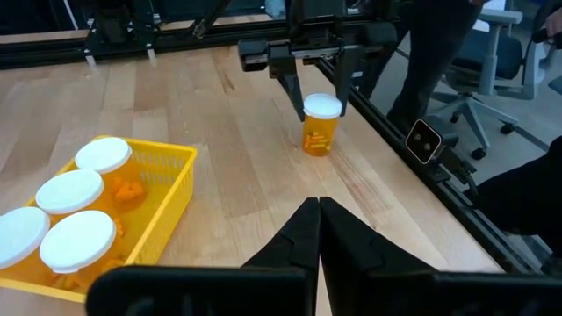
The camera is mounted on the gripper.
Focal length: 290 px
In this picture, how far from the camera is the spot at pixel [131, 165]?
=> approximately 27.3 cm
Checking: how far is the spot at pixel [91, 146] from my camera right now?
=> approximately 25.9 cm
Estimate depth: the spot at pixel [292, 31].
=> approximately 32.8 cm
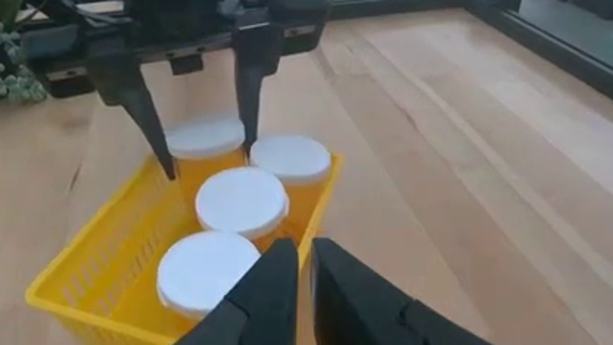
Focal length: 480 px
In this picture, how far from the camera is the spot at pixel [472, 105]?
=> approximately 46.6 cm
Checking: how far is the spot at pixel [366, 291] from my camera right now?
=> approximately 7.8 cm
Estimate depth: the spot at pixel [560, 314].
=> approximately 27.8 cm
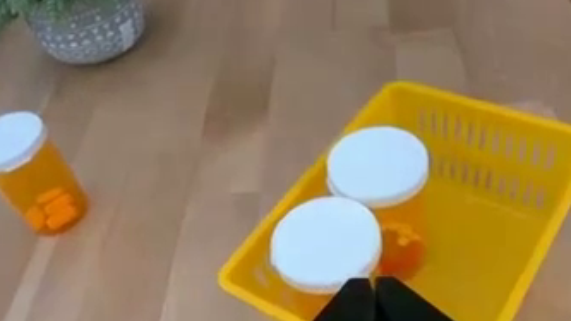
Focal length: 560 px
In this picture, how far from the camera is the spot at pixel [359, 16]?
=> approximately 46.4 cm
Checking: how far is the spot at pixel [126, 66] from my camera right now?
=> approximately 47.3 cm
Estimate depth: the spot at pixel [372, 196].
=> approximately 22.4 cm
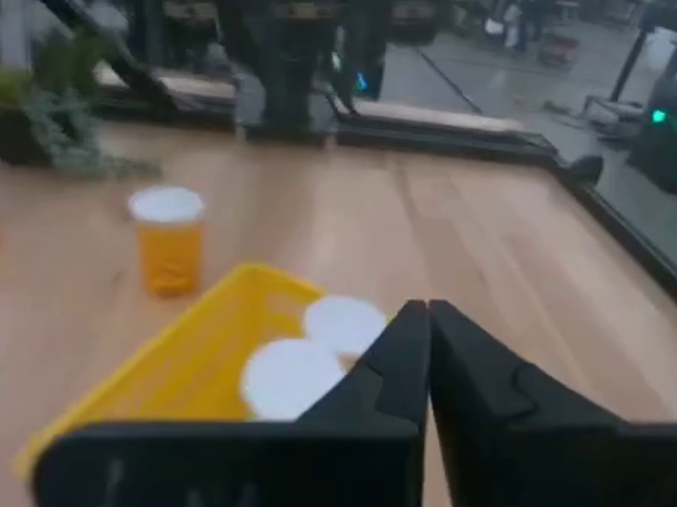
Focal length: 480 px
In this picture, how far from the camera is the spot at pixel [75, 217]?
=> approximately 41.1 cm
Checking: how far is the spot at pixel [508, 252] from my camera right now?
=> approximately 46.6 cm
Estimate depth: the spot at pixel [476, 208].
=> approximately 53.0 cm
